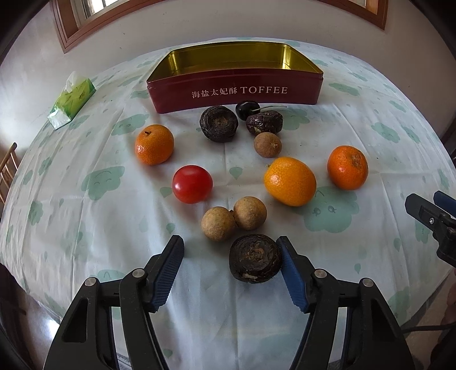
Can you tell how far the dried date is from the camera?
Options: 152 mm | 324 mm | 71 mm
152 mm
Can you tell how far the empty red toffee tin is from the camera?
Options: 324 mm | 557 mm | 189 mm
189 mm
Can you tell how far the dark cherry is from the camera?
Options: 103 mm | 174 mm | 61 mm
174 mm
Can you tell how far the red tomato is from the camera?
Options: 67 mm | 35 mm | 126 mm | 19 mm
126 mm
